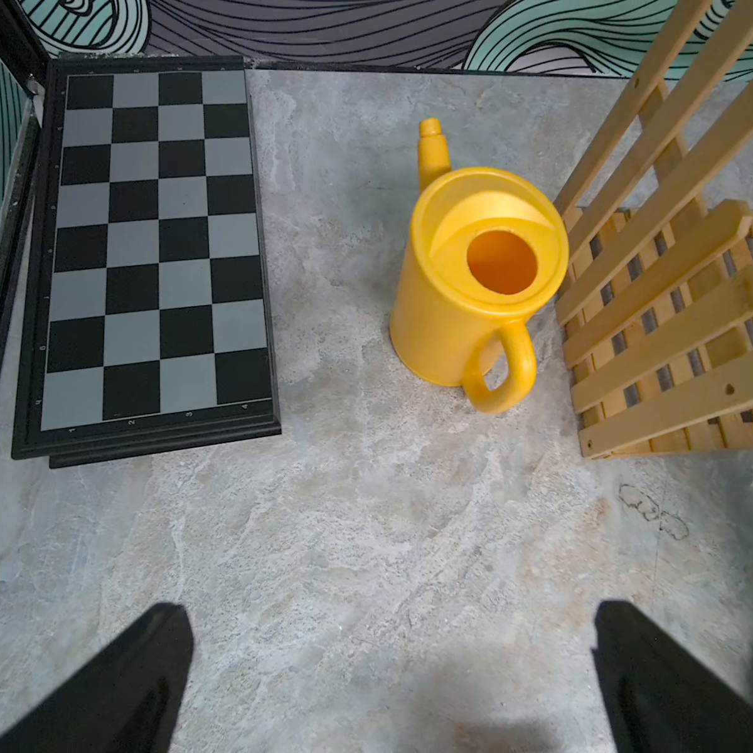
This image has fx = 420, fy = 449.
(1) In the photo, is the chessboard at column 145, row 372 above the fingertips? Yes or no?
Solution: Yes
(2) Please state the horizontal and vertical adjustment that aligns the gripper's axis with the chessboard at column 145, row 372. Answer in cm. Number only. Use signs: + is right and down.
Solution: [-16.4, 3.4]
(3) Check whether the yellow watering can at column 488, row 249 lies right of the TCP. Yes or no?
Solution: Yes
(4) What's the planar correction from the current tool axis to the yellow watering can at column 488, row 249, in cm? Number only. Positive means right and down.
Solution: [5.9, -4.0]
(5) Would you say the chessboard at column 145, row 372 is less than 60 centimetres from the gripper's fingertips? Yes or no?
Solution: Yes
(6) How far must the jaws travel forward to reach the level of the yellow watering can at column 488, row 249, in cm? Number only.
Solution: 20.1
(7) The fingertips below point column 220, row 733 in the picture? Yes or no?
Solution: No
